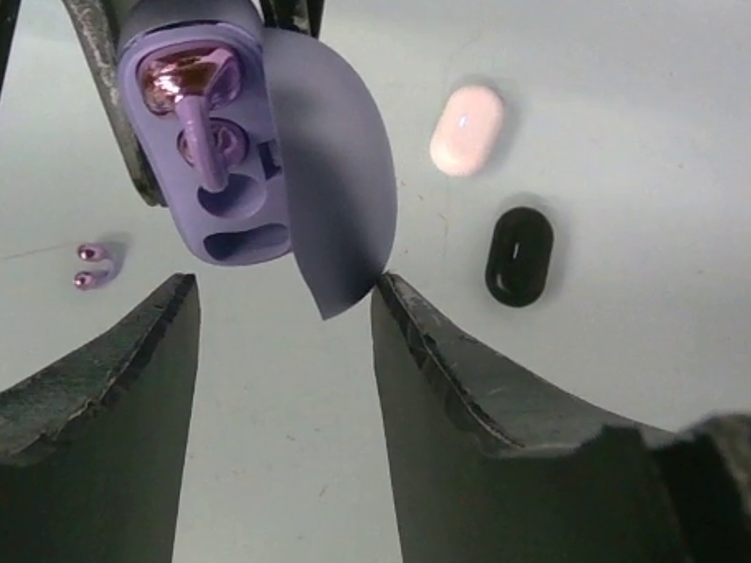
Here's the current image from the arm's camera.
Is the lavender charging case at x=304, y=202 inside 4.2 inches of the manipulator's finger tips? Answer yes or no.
yes

